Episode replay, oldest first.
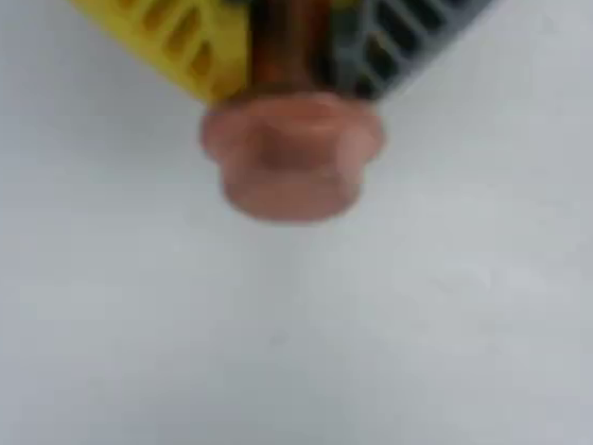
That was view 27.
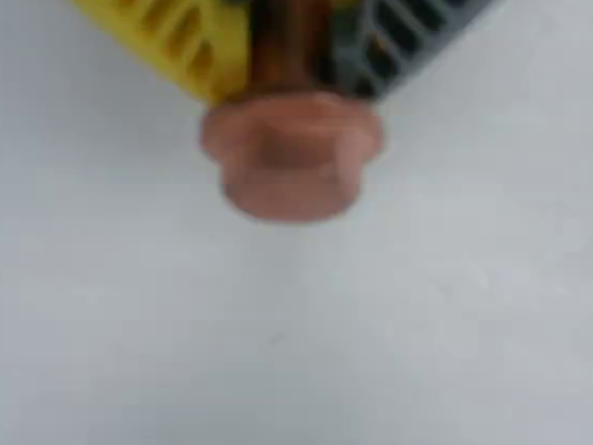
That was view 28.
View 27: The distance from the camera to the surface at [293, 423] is 161 millimeters.
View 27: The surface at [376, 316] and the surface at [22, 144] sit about 154 millimeters from each other.
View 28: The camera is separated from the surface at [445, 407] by 167 millimeters.
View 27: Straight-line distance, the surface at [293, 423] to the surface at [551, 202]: 136 millimeters.
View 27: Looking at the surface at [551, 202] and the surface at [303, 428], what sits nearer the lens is the surface at [303, 428].
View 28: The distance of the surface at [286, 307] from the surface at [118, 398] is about 63 millimeters.
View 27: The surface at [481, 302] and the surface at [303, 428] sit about 80 millimeters from each other.
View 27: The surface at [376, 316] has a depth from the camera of 177 millimeters.
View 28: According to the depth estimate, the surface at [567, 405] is 169 millimeters from the camera.
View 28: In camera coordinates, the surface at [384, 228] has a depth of 191 millimeters.
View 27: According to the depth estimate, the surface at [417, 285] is 183 millimeters from the camera.
